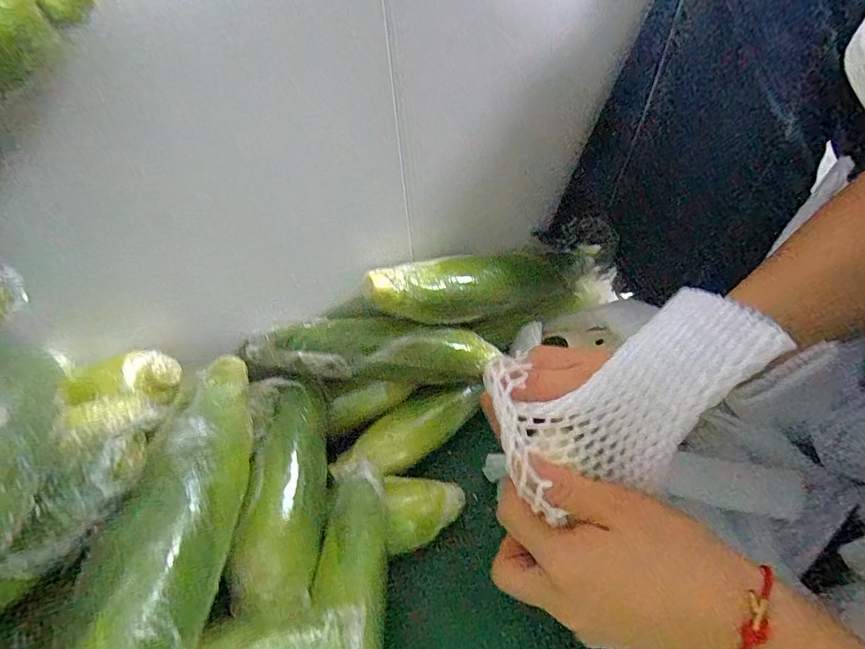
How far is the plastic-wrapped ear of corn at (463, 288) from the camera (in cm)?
43.8
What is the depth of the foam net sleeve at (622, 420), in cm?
23.1
